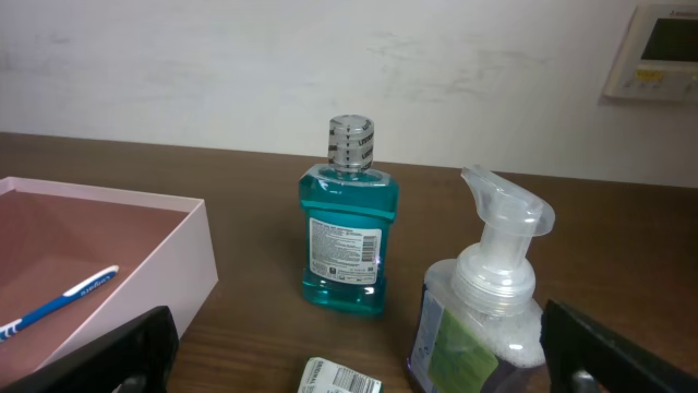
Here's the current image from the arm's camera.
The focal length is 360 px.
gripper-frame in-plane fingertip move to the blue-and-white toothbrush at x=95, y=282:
24 cm left / 14 cm down.
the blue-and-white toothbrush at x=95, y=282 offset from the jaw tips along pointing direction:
19 cm.
